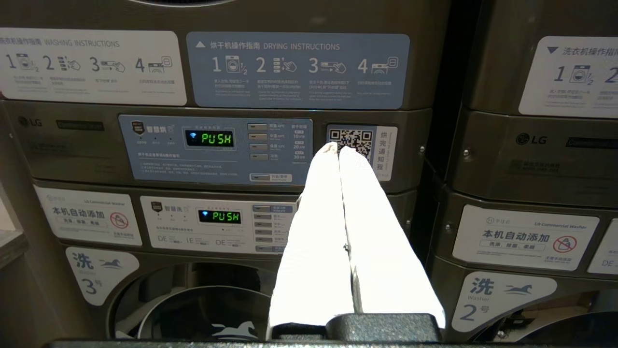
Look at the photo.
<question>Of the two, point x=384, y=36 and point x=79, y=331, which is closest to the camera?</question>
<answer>Weighing point x=384, y=36 against point x=79, y=331 for camera distance, the nearer is point x=384, y=36.</answer>
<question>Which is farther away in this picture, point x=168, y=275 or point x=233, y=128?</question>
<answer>Between point x=168, y=275 and point x=233, y=128, the greater distance from the camera belongs to point x=168, y=275.</answer>
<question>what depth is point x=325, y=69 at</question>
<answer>Point x=325, y=69 lies at roughly 41.1 centimeters from the camera.</answer>
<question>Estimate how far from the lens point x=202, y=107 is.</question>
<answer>Along the camera's viewing axis, point x=202, y=107 is 44.0 centimeters out.</answer>
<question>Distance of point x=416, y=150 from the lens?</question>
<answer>From where the picture was taken, point x=416, y=150 is about 47.6 centimeters away.</answer>
